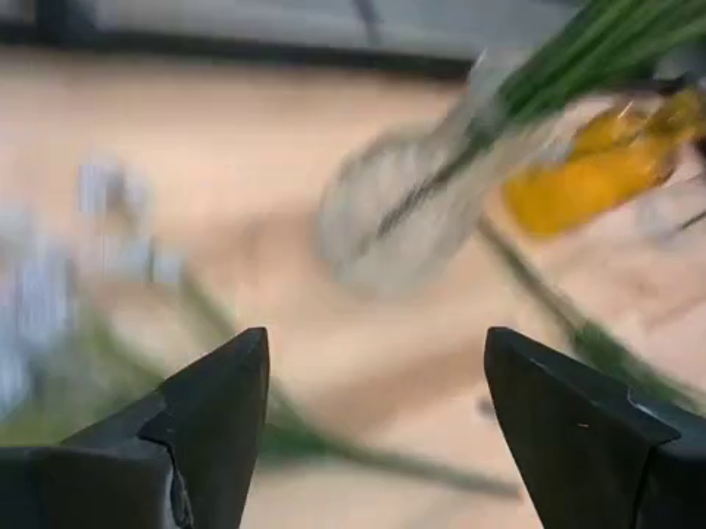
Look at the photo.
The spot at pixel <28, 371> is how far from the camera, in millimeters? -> That's 177 mm.
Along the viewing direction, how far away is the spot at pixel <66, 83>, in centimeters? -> Looks like 23.0 cm.
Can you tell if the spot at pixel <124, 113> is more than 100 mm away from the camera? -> Yes.
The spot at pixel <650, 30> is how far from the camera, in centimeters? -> Looks like 14.9 cm.
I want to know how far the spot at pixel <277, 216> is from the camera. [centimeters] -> Depth: 26.2 cm.
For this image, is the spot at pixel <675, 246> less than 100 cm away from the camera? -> Yes.
